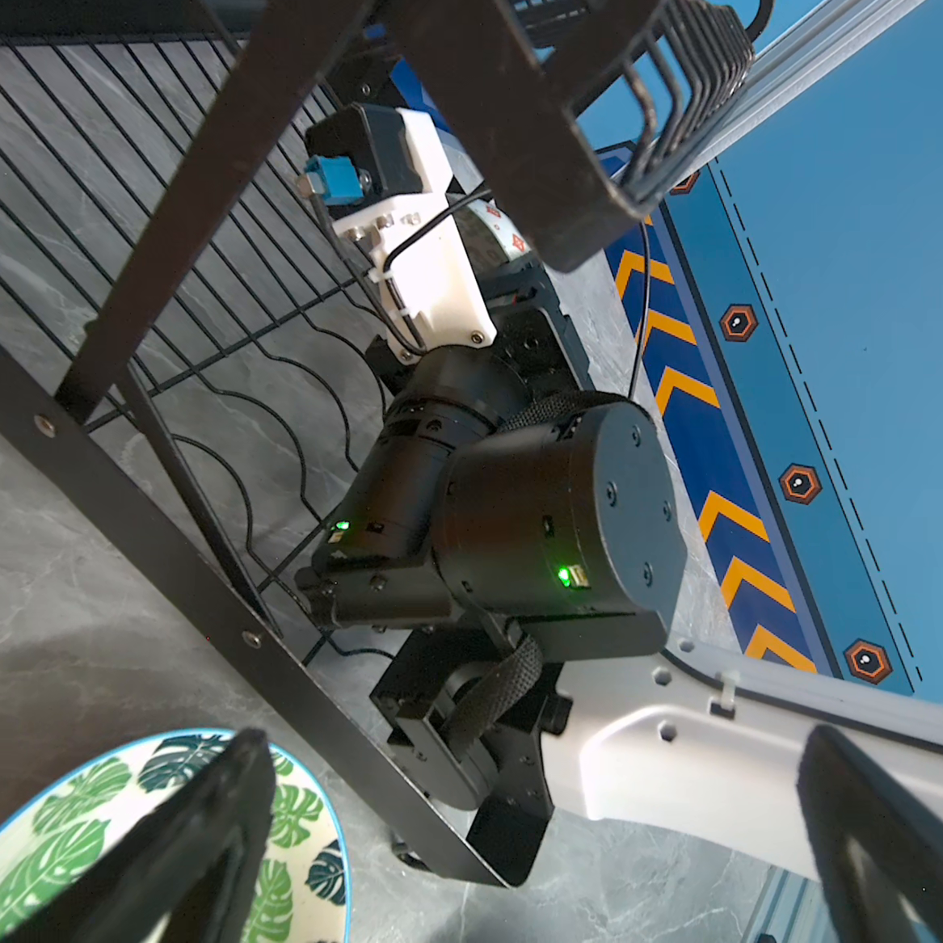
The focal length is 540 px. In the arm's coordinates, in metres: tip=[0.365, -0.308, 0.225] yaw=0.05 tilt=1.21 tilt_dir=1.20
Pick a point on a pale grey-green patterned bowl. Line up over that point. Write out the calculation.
Pale grey-green patterned bowl: pixel (68, 827)
Spot straight below the gripper: (158, 786)
Gap right in the image: about -0.030 m
Gap up in the image: about -0.012 m
Image right, in the arm's axes = (cos(yaw), sin(yaw)) = (cos(0.05), sin(0.05)) = (0.999, 0.050)
Image up, in the arm's axes = (-sin(yaw), cos(yaw)) = (-0.050, 0.999)
Move = gap right * image right + gap up * image up = -0.030 * (0.999, 0.050) + (-0.012) * (-0.050, 0.999) = (-0.029, -0.013) m
Target = tip + move = (0.365, -0.308) + (-0.029, -0.013) = (0.336, -0.321) m
Distance to move = sqrt((-0.029)^2 + (-0.013)^2) = 0.032 m
Lined up already (within 0.02 m)? 0.032 >= 0.02, so no
